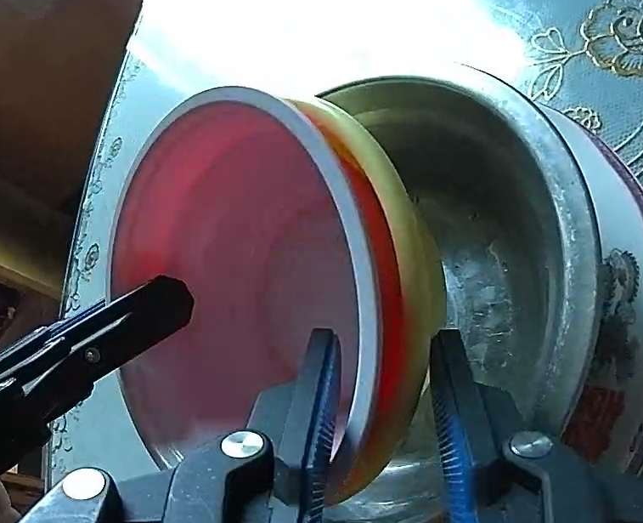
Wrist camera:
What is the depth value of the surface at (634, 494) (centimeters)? Its depth is about 7 cm.
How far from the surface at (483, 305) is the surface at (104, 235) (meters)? Just about 0.37 m.
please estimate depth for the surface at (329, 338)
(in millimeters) It's roughly 118 mm from the lens.
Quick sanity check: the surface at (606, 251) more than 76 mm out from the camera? yes
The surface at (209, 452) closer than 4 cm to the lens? no
